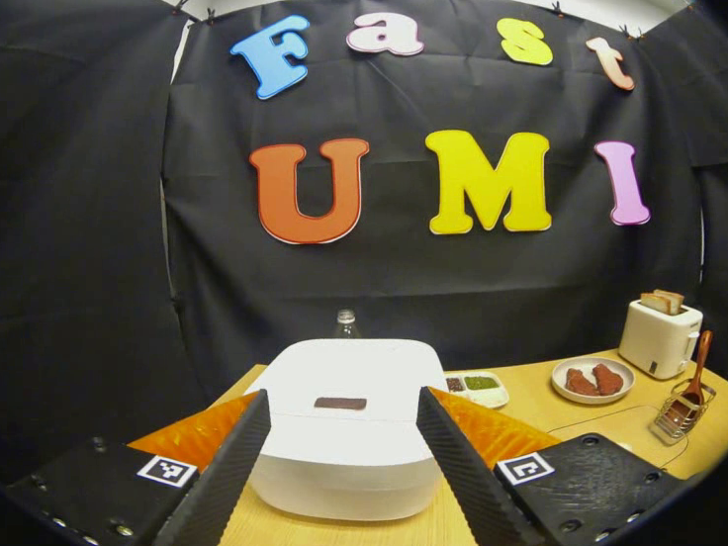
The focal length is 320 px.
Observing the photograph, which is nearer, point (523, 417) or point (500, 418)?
point (500, 418)

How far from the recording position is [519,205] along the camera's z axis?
0.729m

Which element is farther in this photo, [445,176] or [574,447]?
[445,176]

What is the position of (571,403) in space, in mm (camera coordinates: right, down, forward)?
(399, 289, 462)

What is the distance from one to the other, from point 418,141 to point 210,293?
0.725m

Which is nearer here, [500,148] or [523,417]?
[523,417]

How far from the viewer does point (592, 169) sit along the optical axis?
26.88 inches

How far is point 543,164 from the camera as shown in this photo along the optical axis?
69.9 cm

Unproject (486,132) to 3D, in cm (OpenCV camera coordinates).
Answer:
(32.2, -41.0, 69.9)

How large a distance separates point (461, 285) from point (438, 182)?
299 mm

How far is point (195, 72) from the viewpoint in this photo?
2.277 feet

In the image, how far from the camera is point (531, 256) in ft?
2.448

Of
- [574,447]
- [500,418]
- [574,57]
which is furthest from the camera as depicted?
[574,57]

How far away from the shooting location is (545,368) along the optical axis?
2.039ft

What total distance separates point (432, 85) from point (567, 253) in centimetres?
63.1

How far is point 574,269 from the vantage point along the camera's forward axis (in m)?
0.734

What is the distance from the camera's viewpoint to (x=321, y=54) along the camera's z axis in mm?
700

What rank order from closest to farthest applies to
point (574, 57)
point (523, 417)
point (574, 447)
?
1. point (574, 447)
2. point (523, 417)
3. point (574, 57)

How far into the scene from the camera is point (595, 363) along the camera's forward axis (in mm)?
562

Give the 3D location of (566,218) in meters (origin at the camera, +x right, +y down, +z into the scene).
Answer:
(0.552, -0.161, 0.719)

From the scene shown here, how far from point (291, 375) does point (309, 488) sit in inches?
6.04

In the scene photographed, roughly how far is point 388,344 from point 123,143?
0.838m

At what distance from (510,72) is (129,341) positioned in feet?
4.408
